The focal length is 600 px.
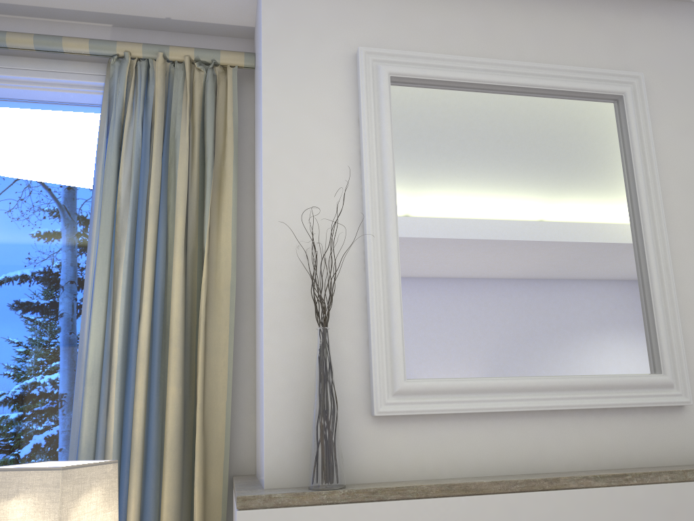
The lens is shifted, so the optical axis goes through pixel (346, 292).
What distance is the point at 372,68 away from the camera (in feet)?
5.10

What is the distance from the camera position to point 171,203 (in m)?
1.72

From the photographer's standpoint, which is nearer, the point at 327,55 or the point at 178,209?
the point at 327,55

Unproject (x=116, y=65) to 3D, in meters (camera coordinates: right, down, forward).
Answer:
(-0.69, -0.68, 1.78)

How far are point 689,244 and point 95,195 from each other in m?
1.68

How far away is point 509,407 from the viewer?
143cm

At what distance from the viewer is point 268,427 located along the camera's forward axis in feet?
4.40

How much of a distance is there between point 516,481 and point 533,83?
1.04 m

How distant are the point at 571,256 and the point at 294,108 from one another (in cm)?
81

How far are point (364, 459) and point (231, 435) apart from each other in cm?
49

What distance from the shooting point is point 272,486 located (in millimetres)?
1319

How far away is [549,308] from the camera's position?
153 cm

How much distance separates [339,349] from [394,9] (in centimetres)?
94

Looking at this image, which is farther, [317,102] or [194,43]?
[194,43]

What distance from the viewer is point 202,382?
161 cm

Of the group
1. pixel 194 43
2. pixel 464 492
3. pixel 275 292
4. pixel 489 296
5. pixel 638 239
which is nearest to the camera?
pixel 464 492

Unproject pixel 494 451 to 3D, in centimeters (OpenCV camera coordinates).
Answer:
(35, 38, 143)

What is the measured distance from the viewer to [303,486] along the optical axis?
1.33m

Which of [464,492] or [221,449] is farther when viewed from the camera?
[221,449]

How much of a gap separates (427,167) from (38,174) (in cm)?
117

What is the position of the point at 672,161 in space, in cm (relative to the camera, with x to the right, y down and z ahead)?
(93, -38, 172)

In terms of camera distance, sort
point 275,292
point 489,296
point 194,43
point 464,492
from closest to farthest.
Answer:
point 464,492
point 275,292
point 489,296
point 194,43

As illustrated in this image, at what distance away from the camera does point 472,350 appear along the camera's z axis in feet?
4.81
